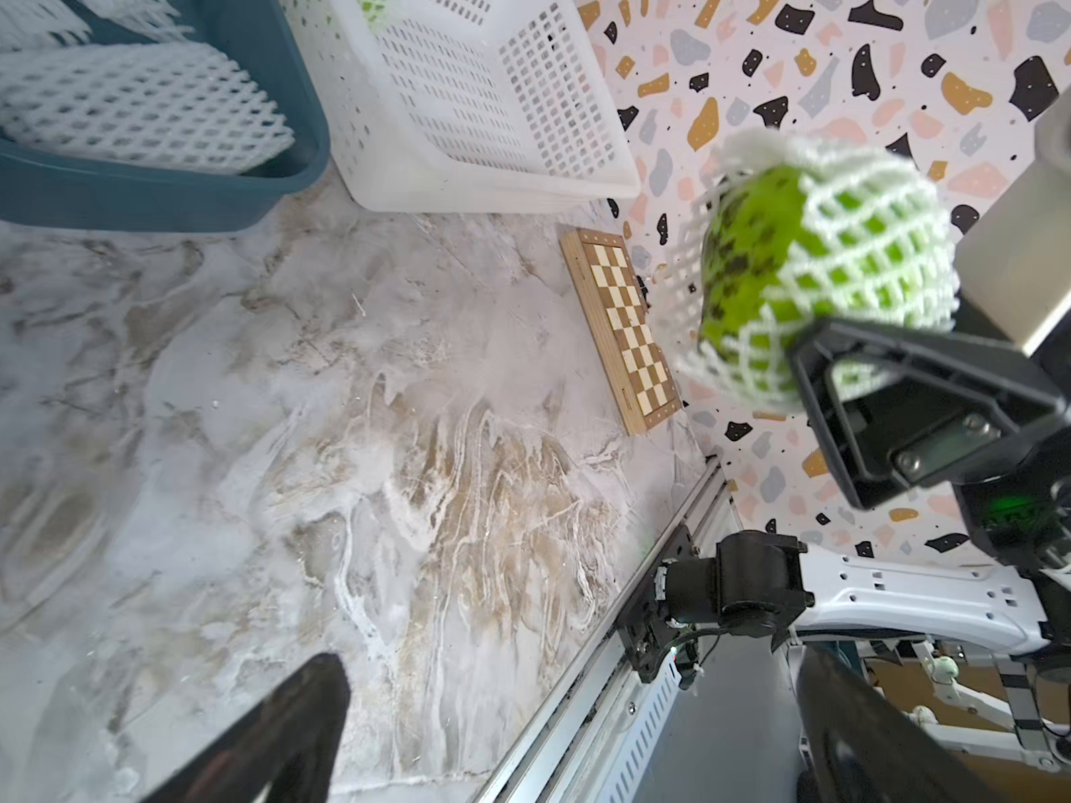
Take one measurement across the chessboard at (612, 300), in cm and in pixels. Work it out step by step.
Actual span ≈ 23.6 cm
Opposite edges: (587, 229), (656, 424)
Apparent span = √((656 − 587)² + (424 − 229)²) = 207 px
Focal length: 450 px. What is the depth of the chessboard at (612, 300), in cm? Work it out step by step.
Distance from the camera = focal length × actual span / apparent span = 450 × 23.6 / 207 = 51.3 cm
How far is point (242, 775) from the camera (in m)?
0.065
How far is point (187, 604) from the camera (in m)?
0.203
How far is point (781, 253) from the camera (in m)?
0.125
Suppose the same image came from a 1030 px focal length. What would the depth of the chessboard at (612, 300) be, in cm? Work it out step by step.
Distance from the camera = focal length × actual span / apparent span = 1030 × 23.6 / 207 = 117.4 cm
